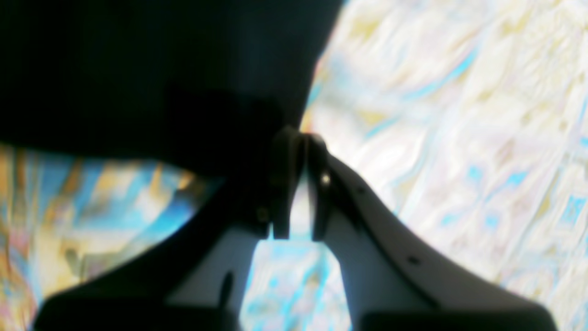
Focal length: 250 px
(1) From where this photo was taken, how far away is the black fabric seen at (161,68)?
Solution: Roughly 10 cm from the viewpoint.
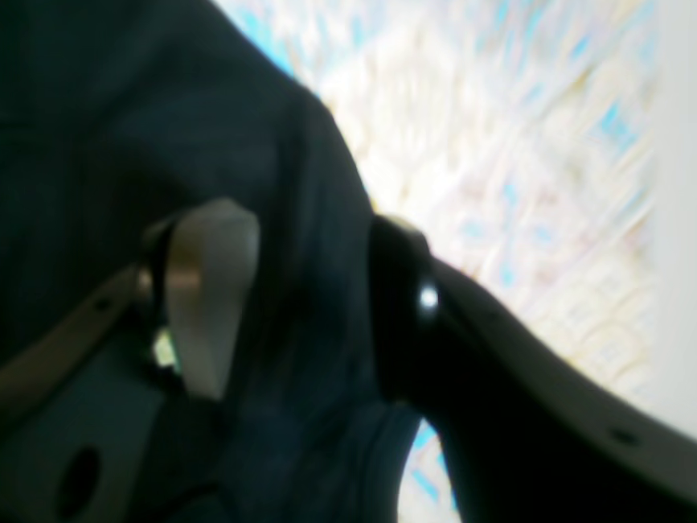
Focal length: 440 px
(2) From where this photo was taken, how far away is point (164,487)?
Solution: Roughly 22 cm from the viewpoint.
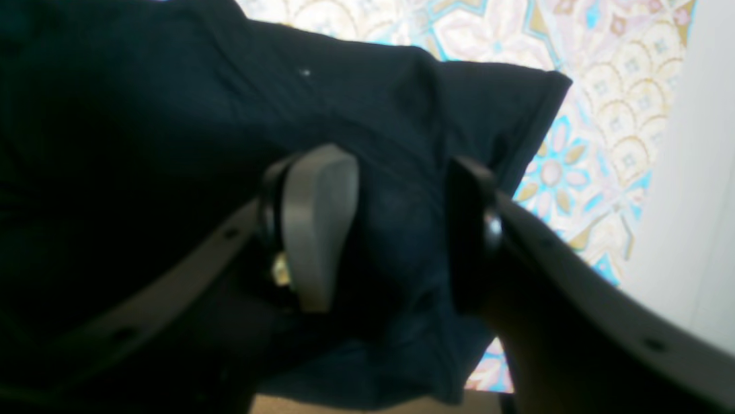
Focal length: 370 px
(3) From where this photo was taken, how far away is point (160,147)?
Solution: Roughly 17 cm from the viewpoint.
